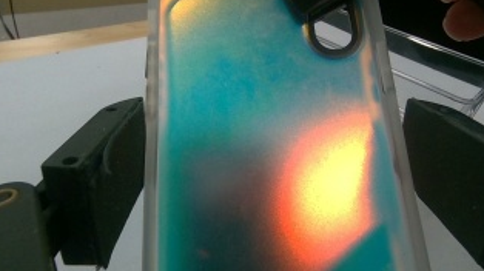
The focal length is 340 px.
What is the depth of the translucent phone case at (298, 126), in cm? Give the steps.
True size ≈ 6.4 cm
Edges: (148, 126), (398, 126)
Size in the image = 398 - 148 = 250 px
Distance = focal length × true size / size in the image = 340 × 6.4 / 250 = 8.7 cm
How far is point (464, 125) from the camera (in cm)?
7.7
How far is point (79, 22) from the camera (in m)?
1.391
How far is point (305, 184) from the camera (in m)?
0.083
